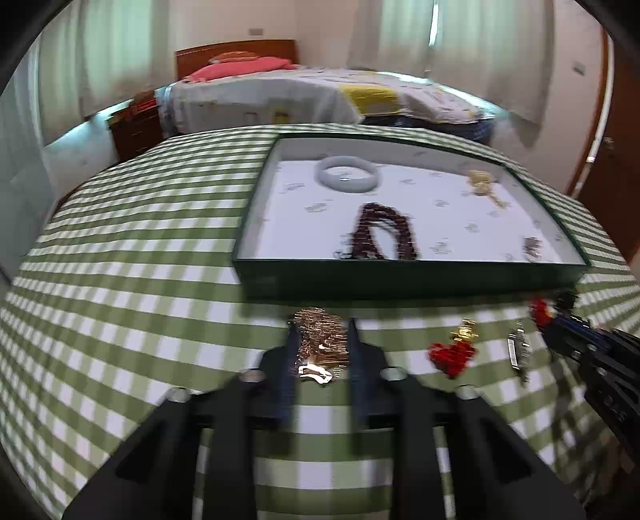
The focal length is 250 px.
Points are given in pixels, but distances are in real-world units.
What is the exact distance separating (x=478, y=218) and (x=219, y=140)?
0.40 meters

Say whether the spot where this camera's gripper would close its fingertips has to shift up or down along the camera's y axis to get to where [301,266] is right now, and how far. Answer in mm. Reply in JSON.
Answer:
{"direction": "up", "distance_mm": 35}

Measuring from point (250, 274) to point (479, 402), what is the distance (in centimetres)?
11.6

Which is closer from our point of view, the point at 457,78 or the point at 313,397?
the point at 313,397

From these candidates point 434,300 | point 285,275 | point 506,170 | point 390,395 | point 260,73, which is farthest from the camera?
point 260,73

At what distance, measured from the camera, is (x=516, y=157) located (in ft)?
3.90

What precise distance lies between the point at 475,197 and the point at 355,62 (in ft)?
7.24

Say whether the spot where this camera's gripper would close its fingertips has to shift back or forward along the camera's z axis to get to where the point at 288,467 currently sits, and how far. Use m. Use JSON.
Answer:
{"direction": "back", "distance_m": 0.047}

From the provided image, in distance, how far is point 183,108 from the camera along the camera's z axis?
121.5 centimetres

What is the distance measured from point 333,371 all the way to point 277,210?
0.466 ft

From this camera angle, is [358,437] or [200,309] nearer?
[358,437]

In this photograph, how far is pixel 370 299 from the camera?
0.15 meters

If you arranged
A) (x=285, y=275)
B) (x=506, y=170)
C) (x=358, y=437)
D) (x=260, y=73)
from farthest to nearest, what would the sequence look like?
1. (x=260, y=73)
2. (x=506, y=170)
3. (x=285, y=275)
4. (x=358, y=437)

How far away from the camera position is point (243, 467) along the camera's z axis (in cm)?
3.9

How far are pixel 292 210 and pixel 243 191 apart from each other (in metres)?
0.07

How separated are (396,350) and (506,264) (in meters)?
0.09

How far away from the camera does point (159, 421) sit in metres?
0.05

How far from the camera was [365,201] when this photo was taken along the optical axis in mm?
221

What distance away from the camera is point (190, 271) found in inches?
6.25

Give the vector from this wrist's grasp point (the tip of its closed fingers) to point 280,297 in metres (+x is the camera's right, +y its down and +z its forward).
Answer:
(-0.025, -0.017, 0.013)

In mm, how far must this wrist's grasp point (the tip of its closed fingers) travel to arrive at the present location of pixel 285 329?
21

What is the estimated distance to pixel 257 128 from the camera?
379 mm

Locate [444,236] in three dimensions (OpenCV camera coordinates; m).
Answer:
(0.106, -0.027, 0.194)

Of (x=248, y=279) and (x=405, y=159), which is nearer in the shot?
(x=248, y=279)

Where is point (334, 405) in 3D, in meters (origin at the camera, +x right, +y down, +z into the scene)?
(0.006, 0.067, 0.106)

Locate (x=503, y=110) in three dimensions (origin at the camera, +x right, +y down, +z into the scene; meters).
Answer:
(1.233, -1.077, 1.070)

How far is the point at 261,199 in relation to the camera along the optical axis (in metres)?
0.18
